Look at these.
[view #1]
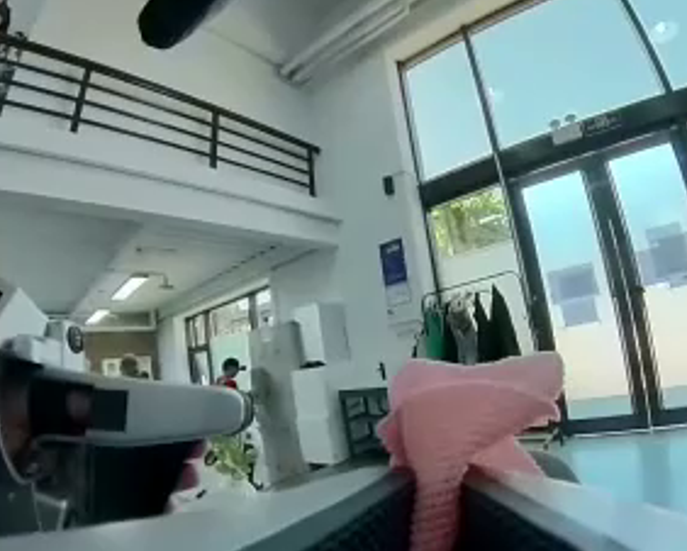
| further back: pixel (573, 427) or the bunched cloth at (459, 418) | Pixel (573, 427). |
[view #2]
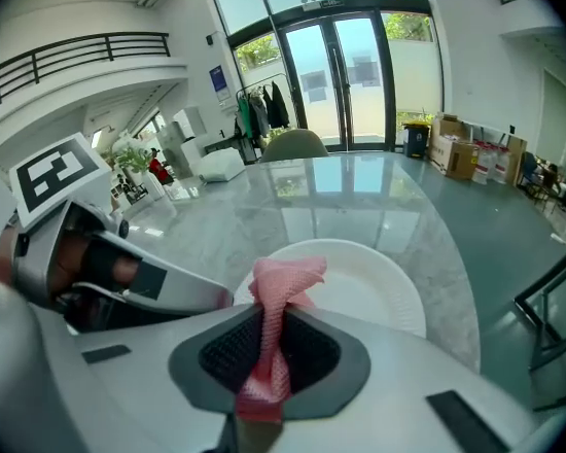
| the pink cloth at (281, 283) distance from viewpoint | 0.10 m. |
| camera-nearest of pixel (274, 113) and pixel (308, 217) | Pixel (308, 217). |
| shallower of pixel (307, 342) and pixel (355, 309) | Pixel (307, 342). |
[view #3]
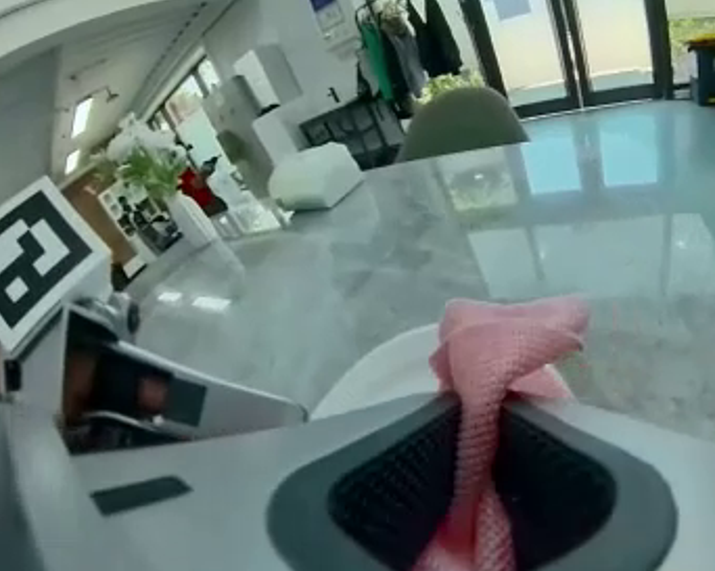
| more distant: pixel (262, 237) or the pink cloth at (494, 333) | Pixel (262, 237). |
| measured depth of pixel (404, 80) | 2.52 m. |
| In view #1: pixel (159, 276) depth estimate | 4.65 m. |
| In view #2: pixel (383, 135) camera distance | 2.38 m. |
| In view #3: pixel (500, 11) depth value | 2.00 m. |
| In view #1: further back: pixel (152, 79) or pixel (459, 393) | Pixel (152, 79). |
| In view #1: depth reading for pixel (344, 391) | 3.75 m. |
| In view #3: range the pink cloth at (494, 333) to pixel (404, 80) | 3.06 m. |
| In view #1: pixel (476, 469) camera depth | 0.09 m. |
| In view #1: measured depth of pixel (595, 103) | 2.70 m. |
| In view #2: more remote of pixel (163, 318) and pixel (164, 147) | Pixel (164, 147). |
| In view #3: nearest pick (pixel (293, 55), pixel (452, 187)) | Pixel (452, 187). |
